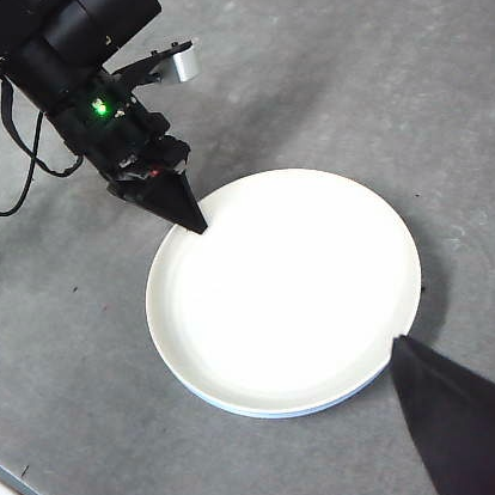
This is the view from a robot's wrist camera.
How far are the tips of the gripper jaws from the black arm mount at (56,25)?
About 29.4 cm straight-line.
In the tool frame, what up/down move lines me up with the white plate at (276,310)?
It's 14.0 cm down.
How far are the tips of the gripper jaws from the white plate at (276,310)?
About 30.2 cm straight-line.
